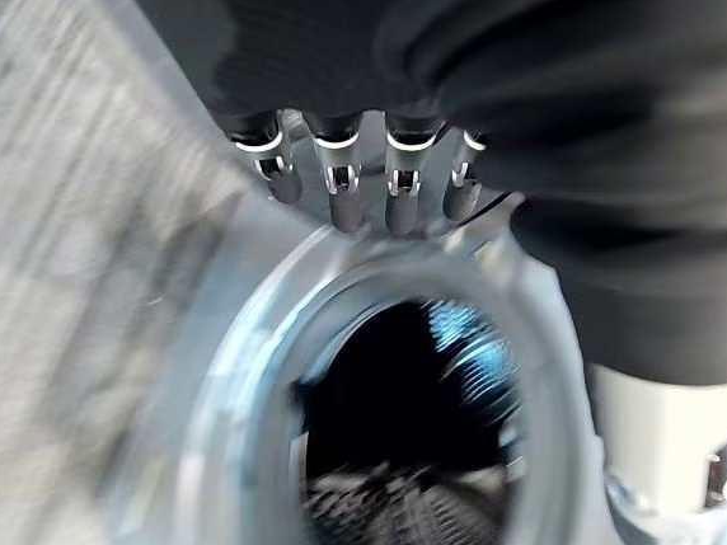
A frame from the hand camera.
Depth reading at the spot at 28,536?
A: 1169 mm
B: 579 mm
Answer:
B
what is distance of the spot at 294,67 to the camera
A: 34 mm
B: 52 mm
C: 79 mm
Answer:
C
Let me know the depth of the spot at 699,441.
A: 64 mm
B: 24 mm
C: 39 mm
D: 104 mm
Answer:
A
Is the spot at 380,257 located more distant from the camera compared to the spot at 27,243?
A: No
B: Yes
Answer:
A
what depth is the spot at 473,73 at
A: 88 mm
B: 60 mm
C: 40 mm
D: 130 mm
Answer:
B
How far is the spot at 582,214 from where the picture was taken?
A: 103 mm
B: 34 mm
C: 59 mm
D: 178 mm
Answer:
C
